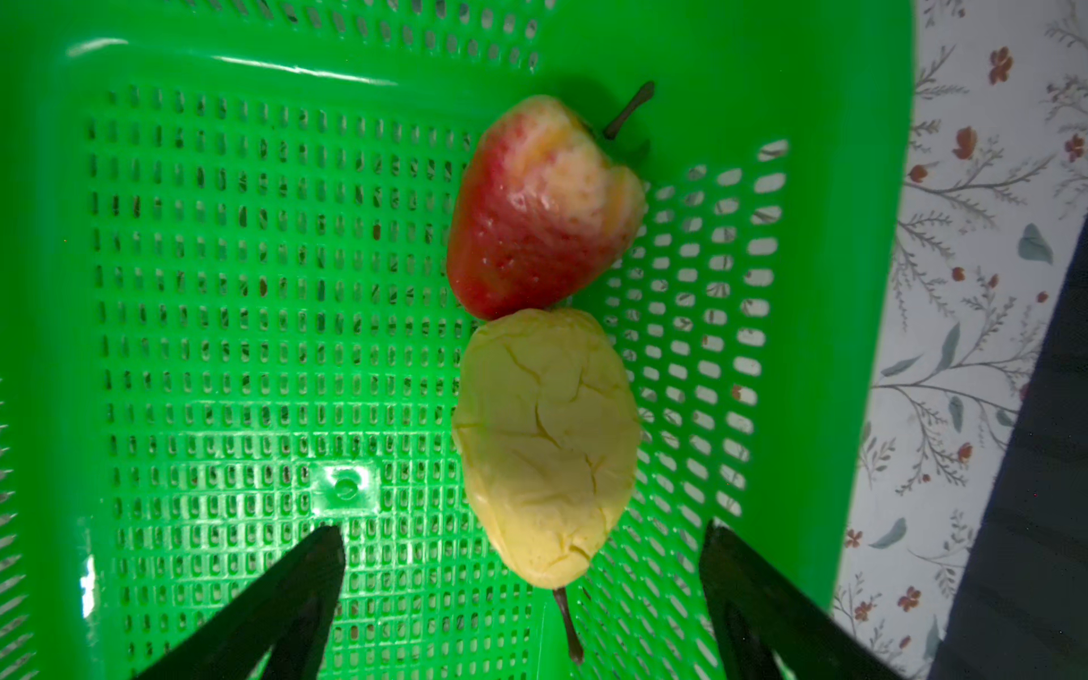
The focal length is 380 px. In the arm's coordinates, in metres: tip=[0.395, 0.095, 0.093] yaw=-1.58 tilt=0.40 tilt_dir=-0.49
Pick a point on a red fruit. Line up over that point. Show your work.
Red fruit: at (549, 211)
Where the gripper would land: (509, 511)
Error right in the picture ≈ 0.013 m
Error up in the picture ≈ 0.080 m
Picture right, in the arm's axes = (cos(yaw), sin(yaw)) = (cos(-1.58), sin(-1.58)) = (-0.009, -1.000)
Picture up, in the arm's axes = (-sin(yaw), cos(yaw)) = (1.000, -0.009)
Move = error right × picture right + error up × picture up = 0.013 × (-0.009, -1.000) + 0.080 × (1.000, -0.009) = (0.080, -0.014) m
Goal = tip + move = (0.395, 0.095) + (0.080, -0.014) = (0.475, 0.081) m
Length of the move = √(0.080² + (-0.014)²) = 0.081 m
Lined up to begin with (within 0.02 m)? 0.081 ≥ 0.02, so no
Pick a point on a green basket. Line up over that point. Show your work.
Green basket: at (236, 147)
Where the gripper would land: (509, 511)
Error right in the picture ≈ -0.090 m
Error up in the picture ≈ 0.106 m
Picture right, in the arm's axes = (cos(yaw), sin(yaw)) = (cos(-1.58), sin(-1.58)) = (-0.009, -1.000)
Picture up, in the arm's axes = (-sin(yaw), cos(yaw)) = (1.000, -0.009)
Move = error right × picture right + error up × picture up = -0.090 × (-0.009, -1.000) + 0.106 × (1.000, -0.009) = (0.107, 0.089) m
Goal = tip + move = (0.395, 0.095) + (0.107, 0.089) = (0.502, 0.184) m
Length of the move = √(0.107² + 0.089²) = 0.139 m
Lined up to begin with (within 0.02 m)? 0.139 ≥ 0.02, so no
